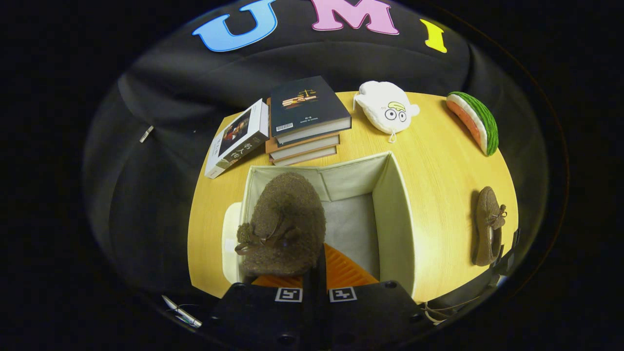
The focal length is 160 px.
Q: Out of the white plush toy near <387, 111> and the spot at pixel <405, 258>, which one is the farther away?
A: The white plush toy near <387, 111>.
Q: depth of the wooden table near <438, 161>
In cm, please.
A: ~33.6 cm.
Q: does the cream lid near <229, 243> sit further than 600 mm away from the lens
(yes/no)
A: No.
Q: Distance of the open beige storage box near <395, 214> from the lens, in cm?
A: ~18.9 cm.
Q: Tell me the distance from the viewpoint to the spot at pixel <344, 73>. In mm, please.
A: ~503 mm.
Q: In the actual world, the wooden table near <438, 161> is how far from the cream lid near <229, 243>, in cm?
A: ~61.6 cm.
